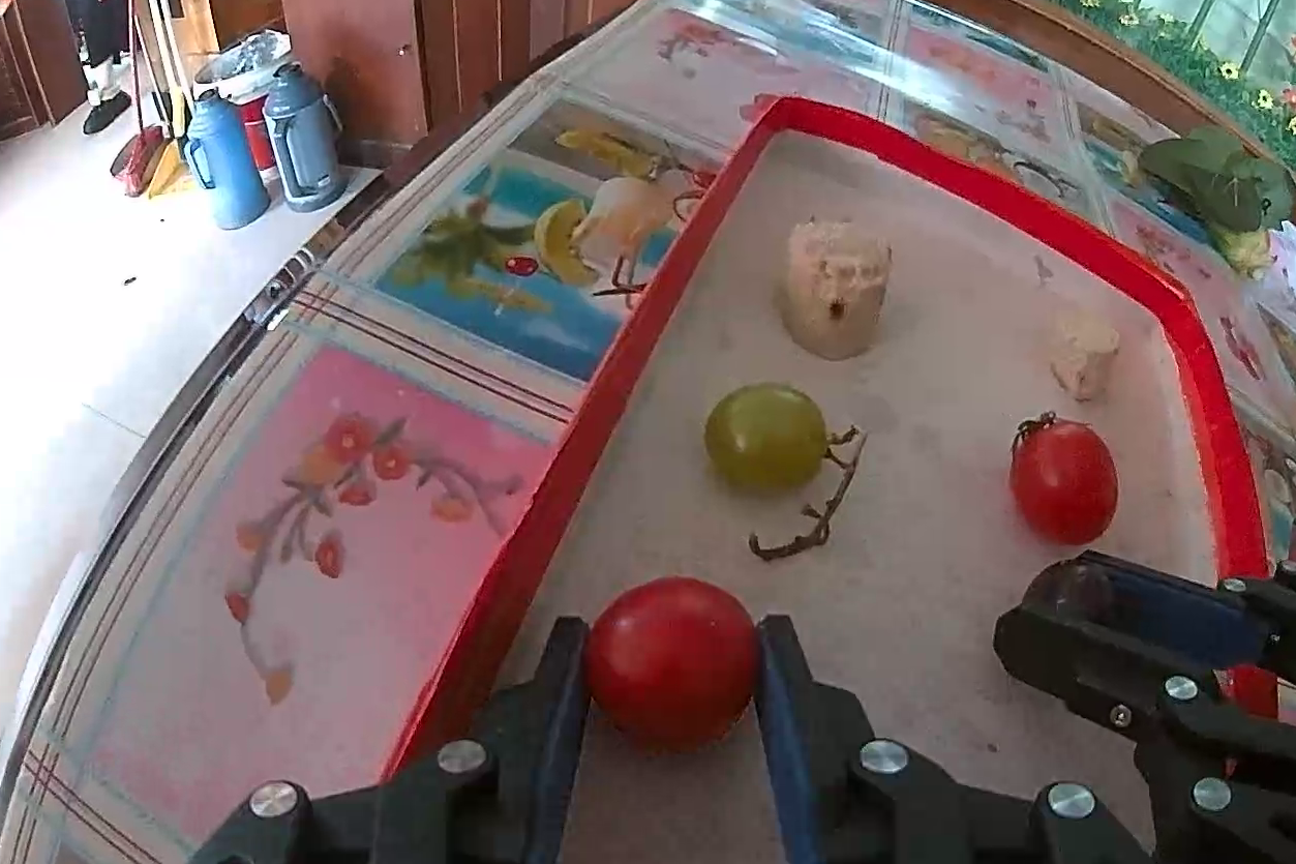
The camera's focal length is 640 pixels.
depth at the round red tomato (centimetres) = 10
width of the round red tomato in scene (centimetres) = 3
